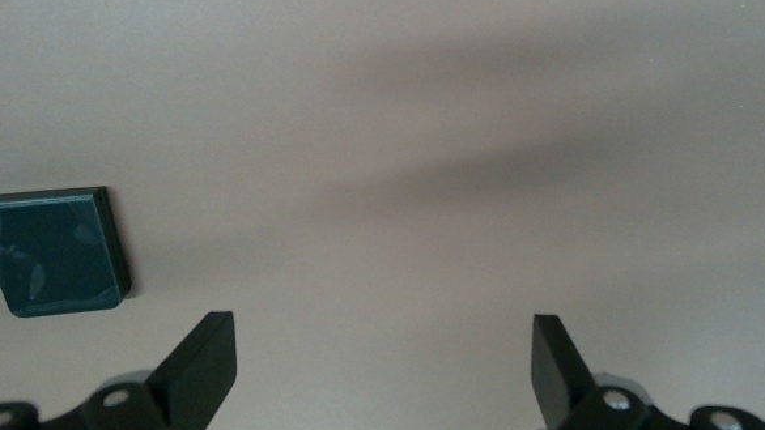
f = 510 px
* **measured depth of the phone at x=58, y=251:** 32 cm
* **left or right the phone at x=58, y=251:** left
